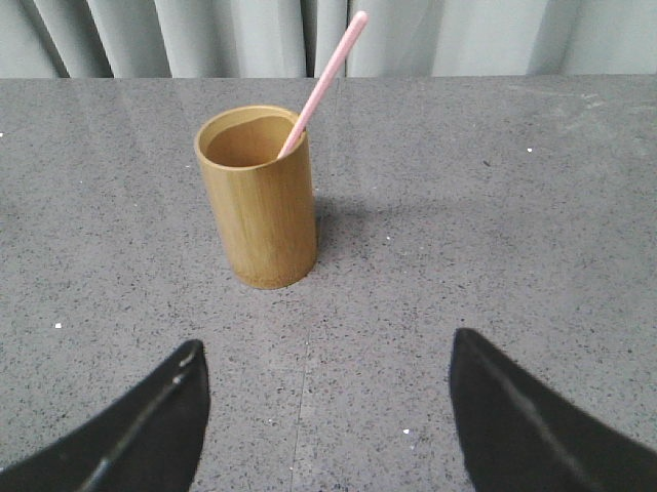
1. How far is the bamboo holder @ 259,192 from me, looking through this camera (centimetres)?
~35cm
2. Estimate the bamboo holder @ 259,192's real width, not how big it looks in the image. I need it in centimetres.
~7cm
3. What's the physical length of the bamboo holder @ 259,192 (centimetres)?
~15cm
